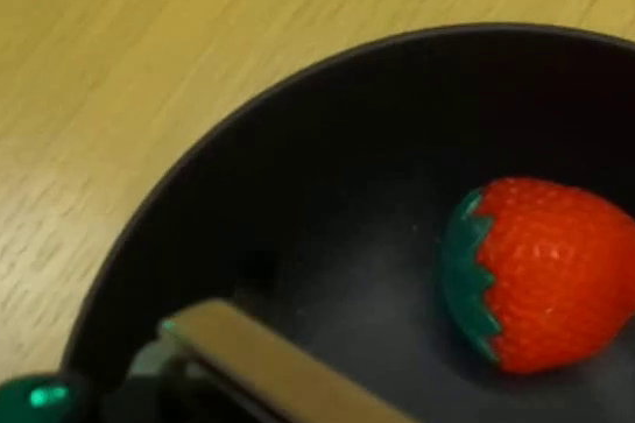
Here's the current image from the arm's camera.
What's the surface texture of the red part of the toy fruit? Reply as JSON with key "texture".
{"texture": "bumpy"}
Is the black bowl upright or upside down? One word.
Upright
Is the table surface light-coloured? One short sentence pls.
Yes, the table is a light tan colour.
From the camera, how far is the dark bowl @ (534, 87)?
185 millimeters
